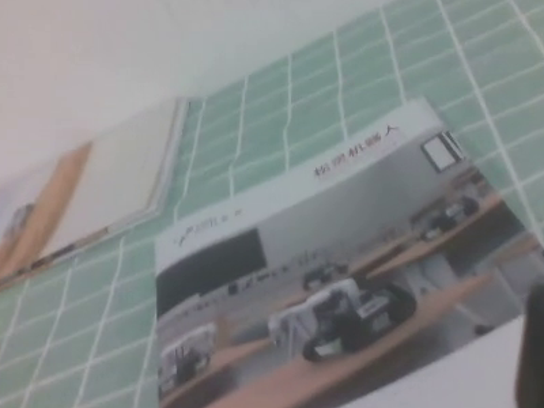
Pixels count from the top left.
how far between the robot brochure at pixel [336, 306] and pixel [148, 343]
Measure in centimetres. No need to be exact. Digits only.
14
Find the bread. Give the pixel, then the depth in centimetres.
not in frame
